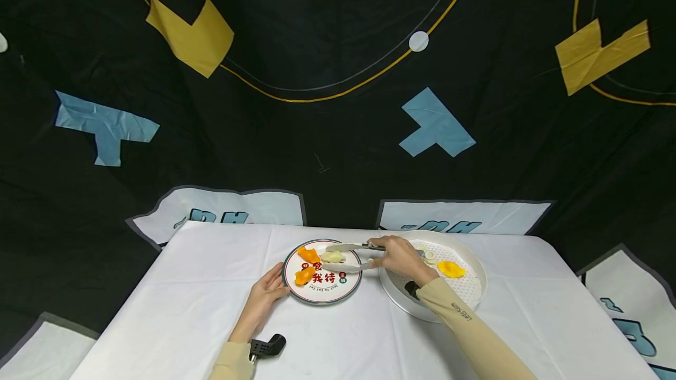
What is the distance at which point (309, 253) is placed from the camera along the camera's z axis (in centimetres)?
60.7

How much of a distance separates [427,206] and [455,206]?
71mm

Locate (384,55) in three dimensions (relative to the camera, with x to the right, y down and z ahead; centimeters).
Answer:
(5.8, -22.1, 37.9)

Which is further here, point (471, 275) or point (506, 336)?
point (471, 275)

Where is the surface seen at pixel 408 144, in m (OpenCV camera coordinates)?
(0.122, -0.096, 0.494)

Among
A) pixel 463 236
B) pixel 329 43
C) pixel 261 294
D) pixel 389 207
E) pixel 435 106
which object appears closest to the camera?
pixel 329 43

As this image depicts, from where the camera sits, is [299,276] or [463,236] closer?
[299,276]

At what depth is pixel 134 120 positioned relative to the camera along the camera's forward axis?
46.2 centimetres

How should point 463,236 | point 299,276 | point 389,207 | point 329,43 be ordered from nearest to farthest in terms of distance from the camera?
point 329,43 → point 299,276 → point 389,207 → point 463,236

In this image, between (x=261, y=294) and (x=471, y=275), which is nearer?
(x=261, y=294)

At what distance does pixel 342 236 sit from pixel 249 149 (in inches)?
13.11

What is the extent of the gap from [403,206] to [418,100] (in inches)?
11.65

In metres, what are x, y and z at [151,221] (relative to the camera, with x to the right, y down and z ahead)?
(-0.439, 0.083, 0.583)

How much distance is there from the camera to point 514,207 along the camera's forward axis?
0.640 m

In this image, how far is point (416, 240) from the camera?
673 millimetres

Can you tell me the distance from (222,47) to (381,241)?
480 mm

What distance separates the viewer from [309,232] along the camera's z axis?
69.2 centimetres

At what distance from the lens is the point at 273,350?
1.430ft

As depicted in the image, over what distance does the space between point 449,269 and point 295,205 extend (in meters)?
0.404

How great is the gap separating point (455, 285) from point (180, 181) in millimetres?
674

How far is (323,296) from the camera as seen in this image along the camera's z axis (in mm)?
542

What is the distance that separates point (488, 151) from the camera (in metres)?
0.511

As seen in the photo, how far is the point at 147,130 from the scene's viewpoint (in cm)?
47.7
